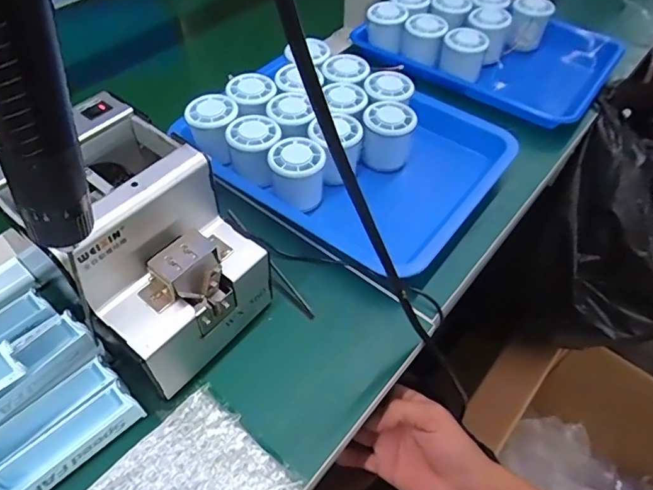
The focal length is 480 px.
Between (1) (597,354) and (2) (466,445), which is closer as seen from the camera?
(2) (466,445)

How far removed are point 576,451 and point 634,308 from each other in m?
0.43

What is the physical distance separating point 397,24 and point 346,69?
0.485 feet

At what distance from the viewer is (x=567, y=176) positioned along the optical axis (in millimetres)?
681

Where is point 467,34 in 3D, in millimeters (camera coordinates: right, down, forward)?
(185, -276, 636)

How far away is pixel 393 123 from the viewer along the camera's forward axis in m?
0.51

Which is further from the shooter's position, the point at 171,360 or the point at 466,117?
the point at 466,117

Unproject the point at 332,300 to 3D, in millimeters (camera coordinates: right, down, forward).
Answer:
(5, 51, 436)

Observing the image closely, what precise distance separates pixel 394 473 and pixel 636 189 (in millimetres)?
490

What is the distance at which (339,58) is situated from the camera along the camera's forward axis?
1.951 feet

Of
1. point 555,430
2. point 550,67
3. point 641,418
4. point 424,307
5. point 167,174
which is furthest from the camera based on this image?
point 555,430

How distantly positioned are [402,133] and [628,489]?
95.7cm

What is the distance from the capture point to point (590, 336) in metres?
0.72

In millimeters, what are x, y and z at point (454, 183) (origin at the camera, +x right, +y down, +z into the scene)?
(158, -76, 596)

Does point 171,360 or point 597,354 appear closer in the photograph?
point 171,360

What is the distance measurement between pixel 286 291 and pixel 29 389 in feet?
0.70

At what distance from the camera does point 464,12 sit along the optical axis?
26.98 inches

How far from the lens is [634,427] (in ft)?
2.99

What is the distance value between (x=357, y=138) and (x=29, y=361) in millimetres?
351

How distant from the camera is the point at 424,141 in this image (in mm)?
606

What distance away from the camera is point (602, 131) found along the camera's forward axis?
646 mm

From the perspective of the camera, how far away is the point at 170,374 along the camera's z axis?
1.167 feet

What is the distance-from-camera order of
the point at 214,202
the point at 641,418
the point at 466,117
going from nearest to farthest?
the point at 214,202 < the point at 466,117 < the point at 641,418
